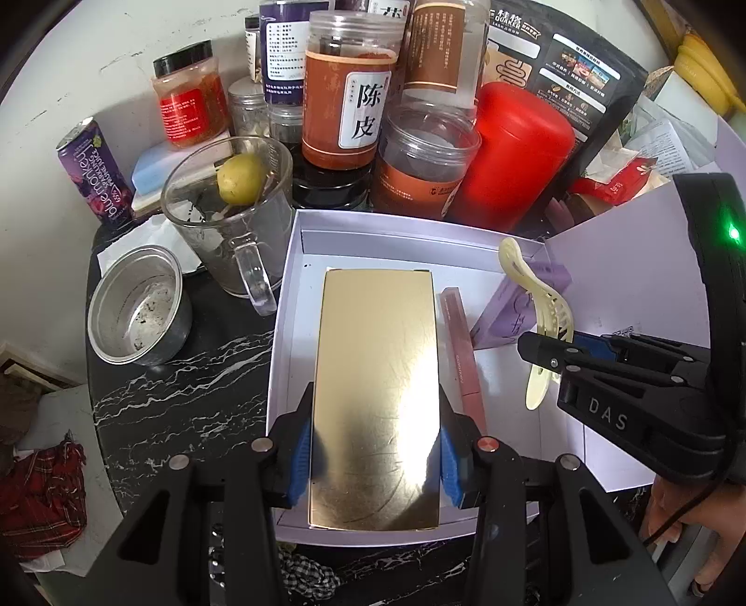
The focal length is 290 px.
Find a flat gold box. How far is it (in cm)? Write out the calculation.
Pixel: (377, 387)
Edge pixels: (313, 399), (439, 401)
Apparent size = √((439 - 313)² + (401 - 399)²) = 126 px
Physical size ≈ 4.4 cm
Distance from the camera = focal length × physical size / apparent size = 290 × 4.4 / 126 = 10.1 cm
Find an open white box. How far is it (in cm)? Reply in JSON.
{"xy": [292, 260], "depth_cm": 19.4}
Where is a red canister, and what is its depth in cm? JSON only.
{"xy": [507, 158], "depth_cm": 19.9}
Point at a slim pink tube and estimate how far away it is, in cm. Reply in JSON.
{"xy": [459, 336], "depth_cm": 22.5}
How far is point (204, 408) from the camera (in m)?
0.19
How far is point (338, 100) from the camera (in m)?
0.14
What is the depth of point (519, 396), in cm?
22.1
